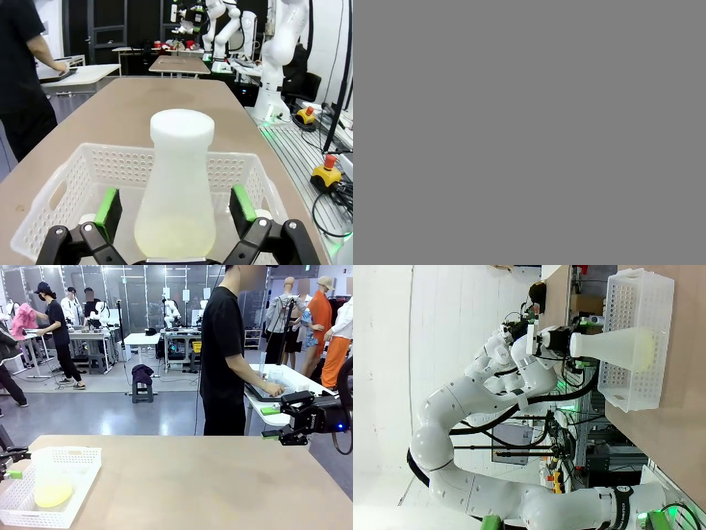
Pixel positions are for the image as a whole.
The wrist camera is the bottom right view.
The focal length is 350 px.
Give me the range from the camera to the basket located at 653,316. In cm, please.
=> The basket located at 653,316 is at a depth of 63 cm.
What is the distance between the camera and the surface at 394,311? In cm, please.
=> The surface at 394,311 sits 407 cm from the camera.
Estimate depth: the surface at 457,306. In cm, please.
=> The depth of the surface at 457,306 is 419 cm.
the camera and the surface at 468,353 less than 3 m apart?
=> no
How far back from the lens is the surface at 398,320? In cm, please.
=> The surface at 398,320 lies at roughly 411 cm from the camera.
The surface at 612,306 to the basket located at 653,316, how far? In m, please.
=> In the real scene, the surface at 612,306 and the basket located at 653,316 are separated by 0.20 m, point to point.
